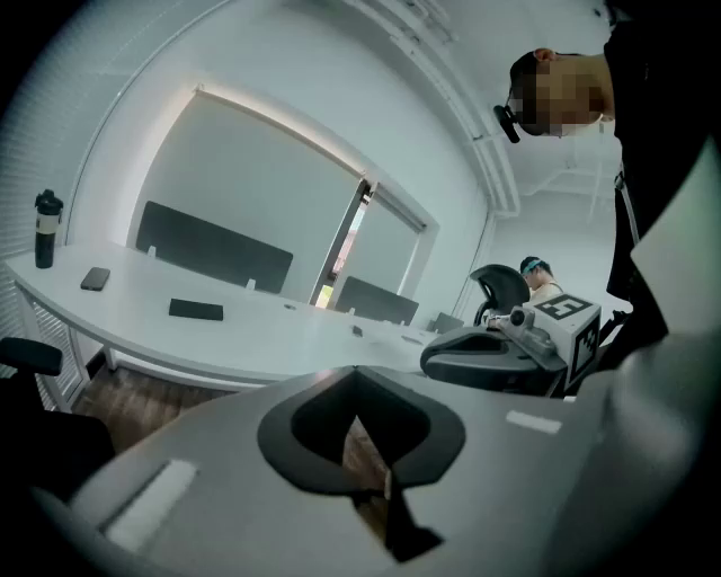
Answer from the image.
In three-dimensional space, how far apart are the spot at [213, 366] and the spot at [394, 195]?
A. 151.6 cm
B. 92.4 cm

A

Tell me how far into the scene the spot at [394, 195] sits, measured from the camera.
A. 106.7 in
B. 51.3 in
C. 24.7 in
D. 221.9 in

B

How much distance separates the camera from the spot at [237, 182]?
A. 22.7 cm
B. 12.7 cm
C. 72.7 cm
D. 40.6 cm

C

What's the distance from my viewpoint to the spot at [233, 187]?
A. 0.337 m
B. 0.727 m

B

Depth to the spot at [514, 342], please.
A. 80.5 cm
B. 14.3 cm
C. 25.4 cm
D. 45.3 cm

B

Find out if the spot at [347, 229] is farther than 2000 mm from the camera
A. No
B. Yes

A

